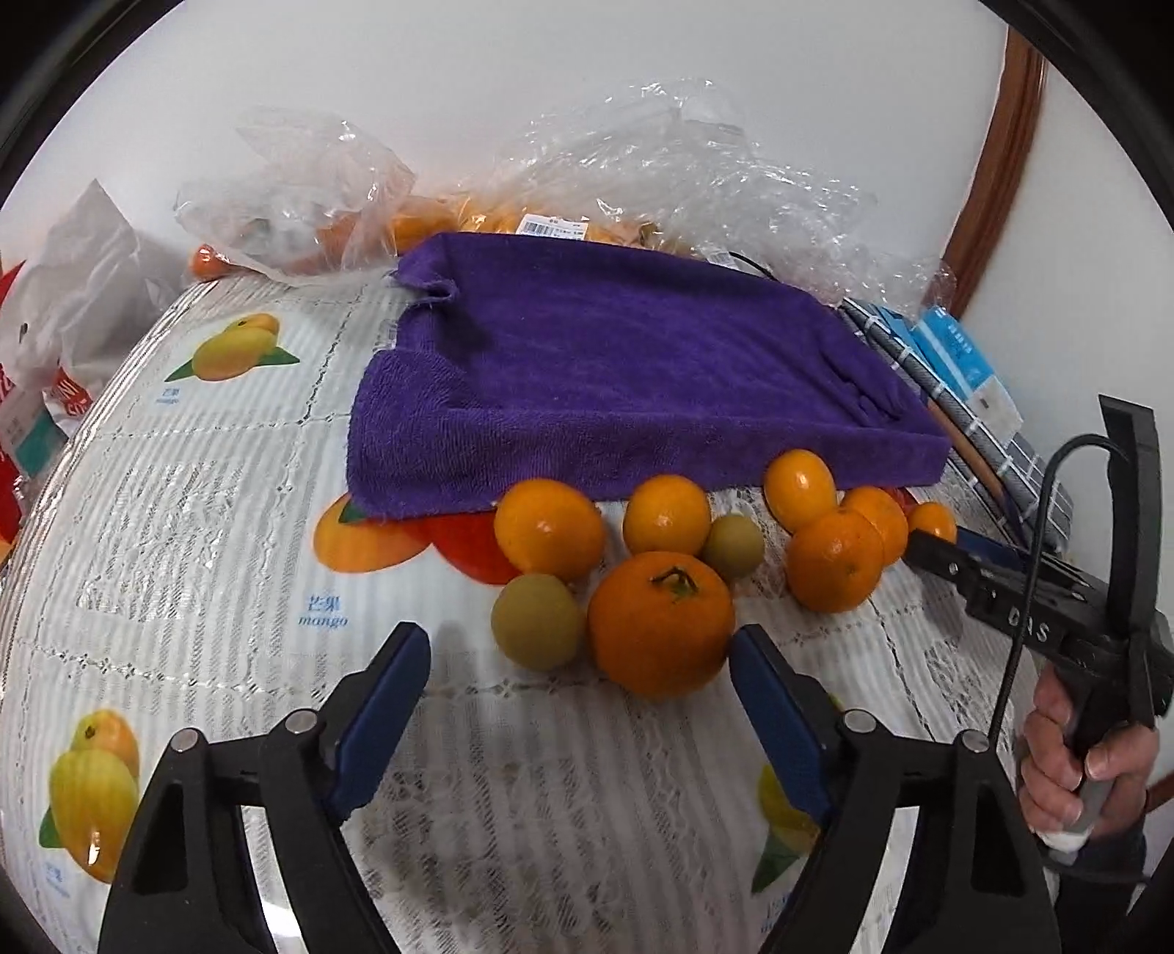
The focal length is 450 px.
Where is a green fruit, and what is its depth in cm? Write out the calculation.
Pixel: (541, 621)
Opposite edges: (503, 588), (573, 658)
Apparent size = √((573 - 503)² + (658 - 588)²) = 99 px
Physical size ≈ 2.8 cm
Distance from the camera = focal length · physical size / apparent size = 450 · 2.8 / 99 = 12.7 cm
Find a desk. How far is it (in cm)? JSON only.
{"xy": [220, 514], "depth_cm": 13.4}
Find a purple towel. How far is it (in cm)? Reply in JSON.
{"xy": [622, 367], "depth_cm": 23.7}
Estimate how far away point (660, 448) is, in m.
0.164
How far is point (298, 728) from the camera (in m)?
0.064
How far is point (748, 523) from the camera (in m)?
0.160
